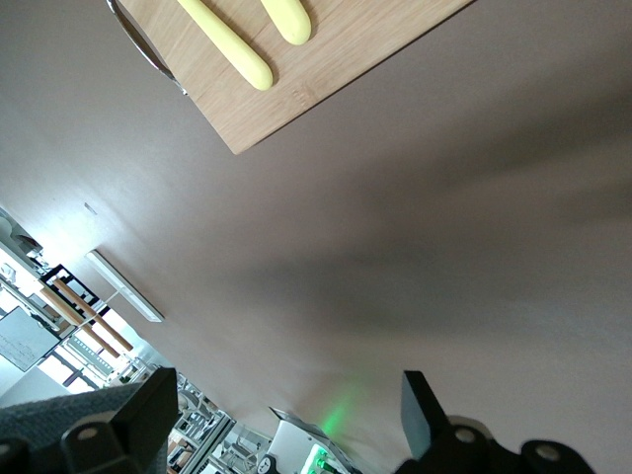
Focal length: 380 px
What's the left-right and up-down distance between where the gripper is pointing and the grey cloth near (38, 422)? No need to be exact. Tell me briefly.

6 inches left and 2 inches down to line up with the grey cloth near (38, 422).

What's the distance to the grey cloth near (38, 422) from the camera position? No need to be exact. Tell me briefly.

That's 9 inches.

